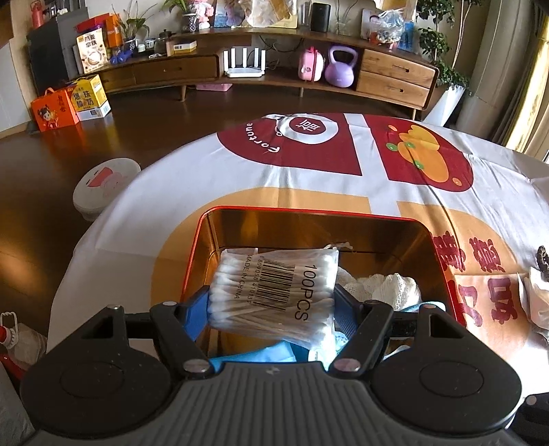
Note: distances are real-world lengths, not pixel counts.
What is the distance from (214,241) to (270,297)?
9.8cm

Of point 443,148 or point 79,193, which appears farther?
point 79,193

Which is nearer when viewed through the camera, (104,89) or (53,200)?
(53,200)

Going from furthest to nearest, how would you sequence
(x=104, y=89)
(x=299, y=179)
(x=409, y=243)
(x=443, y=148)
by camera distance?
(x=104, y=89), (x=443, y=148), (x=299, y=179), (x=409, y=243)

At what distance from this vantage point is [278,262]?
0.476ft

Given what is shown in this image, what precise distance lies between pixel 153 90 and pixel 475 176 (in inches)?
79.82

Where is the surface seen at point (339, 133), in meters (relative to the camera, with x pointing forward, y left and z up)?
(0.385, -0.109, 0.153)

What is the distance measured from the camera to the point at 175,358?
0.06 meters

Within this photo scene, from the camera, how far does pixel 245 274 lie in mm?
142

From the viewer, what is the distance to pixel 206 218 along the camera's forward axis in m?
0.19

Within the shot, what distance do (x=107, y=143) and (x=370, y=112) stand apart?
164.1 centimetres

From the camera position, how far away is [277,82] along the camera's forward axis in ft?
4.62

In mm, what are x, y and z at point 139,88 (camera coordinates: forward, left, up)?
(1538, 1000, 1060)

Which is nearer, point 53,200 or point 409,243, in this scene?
point 409,243

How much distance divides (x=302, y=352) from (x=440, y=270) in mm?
120

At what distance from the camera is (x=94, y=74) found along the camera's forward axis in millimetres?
1211

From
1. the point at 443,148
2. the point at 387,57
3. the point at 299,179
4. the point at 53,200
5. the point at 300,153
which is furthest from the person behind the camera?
the point at 387,57

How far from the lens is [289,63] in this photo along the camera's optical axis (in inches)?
59.36

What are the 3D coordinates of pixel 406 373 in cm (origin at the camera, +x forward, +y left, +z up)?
(5.2, -3.5, -3.7)

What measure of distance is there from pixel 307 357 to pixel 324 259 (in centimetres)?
5.7

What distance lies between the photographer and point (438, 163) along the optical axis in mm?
363

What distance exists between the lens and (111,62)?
1.25 metres

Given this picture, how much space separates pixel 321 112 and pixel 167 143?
92.2cm
